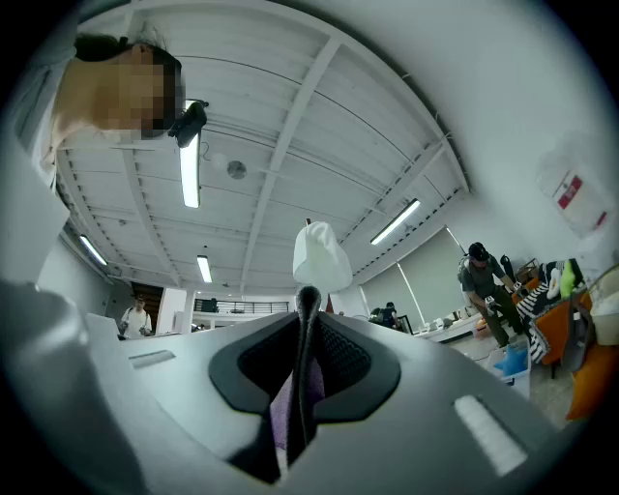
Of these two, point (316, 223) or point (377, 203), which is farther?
point (377, 203)

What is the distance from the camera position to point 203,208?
1.86m

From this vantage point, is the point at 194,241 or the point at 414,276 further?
the point at 414,276

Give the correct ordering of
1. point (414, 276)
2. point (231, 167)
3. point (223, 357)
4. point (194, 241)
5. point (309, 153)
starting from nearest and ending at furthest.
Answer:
point (223, 357)
point (231, 167)
point (309, 153)
point (194, 241)
point (414, 276)

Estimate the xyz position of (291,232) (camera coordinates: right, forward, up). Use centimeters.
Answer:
(-34.2, 265.9, 18.7)

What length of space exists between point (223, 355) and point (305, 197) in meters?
2.15

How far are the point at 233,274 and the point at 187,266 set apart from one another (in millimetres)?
1203

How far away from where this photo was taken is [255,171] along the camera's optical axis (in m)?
1.62

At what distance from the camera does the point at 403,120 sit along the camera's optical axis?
1.32 m

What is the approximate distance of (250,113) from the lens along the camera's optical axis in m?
1.11

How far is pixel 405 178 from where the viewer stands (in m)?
1.97

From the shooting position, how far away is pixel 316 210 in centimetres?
232.8

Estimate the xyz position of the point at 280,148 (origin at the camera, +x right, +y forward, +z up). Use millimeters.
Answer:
(-297, 1321, 957)

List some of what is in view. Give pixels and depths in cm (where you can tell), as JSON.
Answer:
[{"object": "purple cloth", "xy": [283, 411]}, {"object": "white garment", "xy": [321, 257], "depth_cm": 55.4}]

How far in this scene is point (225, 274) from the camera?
3.51 m

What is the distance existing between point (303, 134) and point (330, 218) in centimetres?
141.7

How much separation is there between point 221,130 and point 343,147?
1395mm

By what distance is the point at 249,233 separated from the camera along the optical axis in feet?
8.16
